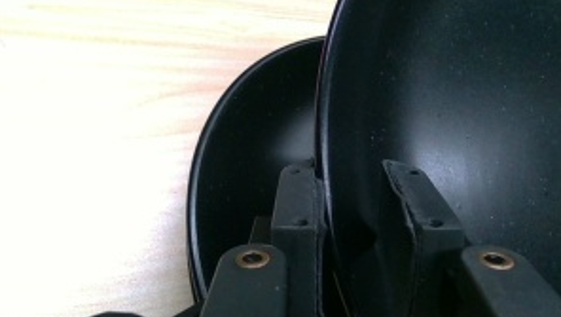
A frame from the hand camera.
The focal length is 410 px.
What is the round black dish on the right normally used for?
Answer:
Holding or serving food
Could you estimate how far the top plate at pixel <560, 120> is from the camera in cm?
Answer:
About 15.5cm.
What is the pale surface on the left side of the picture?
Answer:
A light wooden tabletop
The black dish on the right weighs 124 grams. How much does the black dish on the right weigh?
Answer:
The black dish on the right weighs 124 grams.
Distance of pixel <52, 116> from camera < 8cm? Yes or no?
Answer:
No.
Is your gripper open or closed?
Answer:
Your gripper is open, with a gap between its fingers.
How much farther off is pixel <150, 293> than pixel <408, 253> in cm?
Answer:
Something like 6.9cm.
